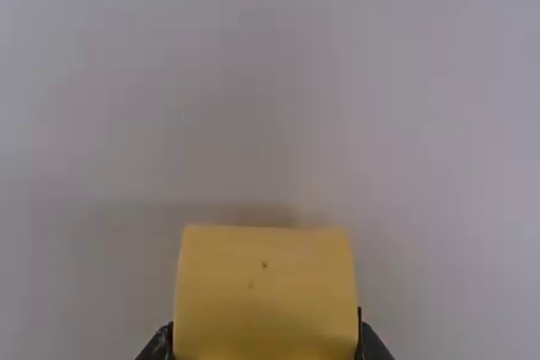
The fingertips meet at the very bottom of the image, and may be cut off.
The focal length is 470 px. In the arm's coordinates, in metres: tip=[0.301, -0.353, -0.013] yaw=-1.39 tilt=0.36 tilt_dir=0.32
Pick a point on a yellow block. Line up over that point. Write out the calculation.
Yellow block: pixel (265, 304)
Going straight down, the gripper lands at: (251, 353)
Gap right in the image: about 0.004 m
Gap up in the image: about 0.015 m
Image right, in the arm's axes = (cos(yaw), sin(yaw)) = (cos(-1.39), sin(-1.39)) = (0.180, -0.984)
Image up, in the arm's axes = (-sin(yaw), cos(yaw)) = (0.984, 0.180)
Move = gap right * image right + gap up * image up = 0.004 * (0.180, -0.984) + 0.015 * (0.984, 0.180) = (0.015, -0.001) m
New position = tip + move = (0.301, -0.353) + (0.015, -0.001) = (0.316, -0.354) m
Length of the move = sqrt(0.015^2 + (-0.001)^2) = 0.015 m
Lined up before moving (within 0.02 m)? 0.015 < 0.02, so yes
